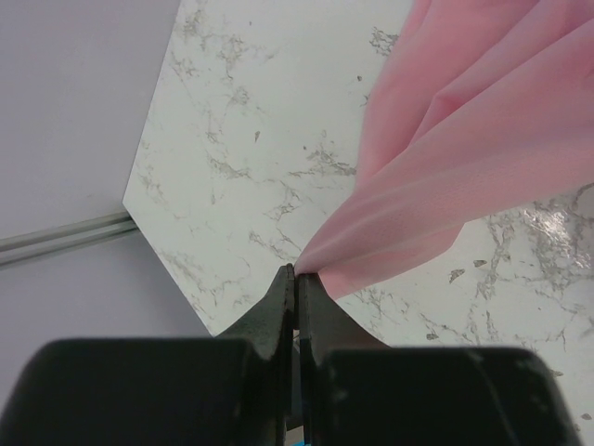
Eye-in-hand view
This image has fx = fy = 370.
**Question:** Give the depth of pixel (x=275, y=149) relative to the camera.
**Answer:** Estimated at 36.0 centimeters.

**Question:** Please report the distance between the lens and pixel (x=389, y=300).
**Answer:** Its depth is about 32.3 centimeters.

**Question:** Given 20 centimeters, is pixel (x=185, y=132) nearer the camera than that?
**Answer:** Nope

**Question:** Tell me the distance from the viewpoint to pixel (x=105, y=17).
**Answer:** The depth is 35.4 centimeters.

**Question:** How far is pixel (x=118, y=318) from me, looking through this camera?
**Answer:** I'd say 52.6 centimeters.

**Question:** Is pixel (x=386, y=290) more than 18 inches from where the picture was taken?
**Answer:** Nope

